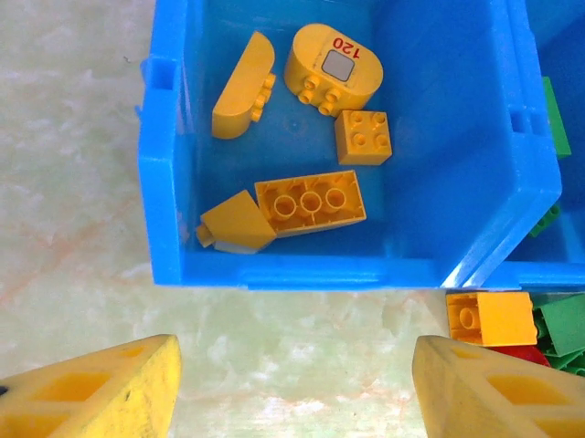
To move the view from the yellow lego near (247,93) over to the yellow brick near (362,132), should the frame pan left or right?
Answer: Right.
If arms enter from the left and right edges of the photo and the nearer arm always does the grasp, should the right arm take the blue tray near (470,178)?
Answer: Yes.
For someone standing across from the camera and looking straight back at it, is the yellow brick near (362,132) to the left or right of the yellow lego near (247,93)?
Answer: Left.
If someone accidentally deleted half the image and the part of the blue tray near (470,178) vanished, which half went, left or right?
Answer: Right.
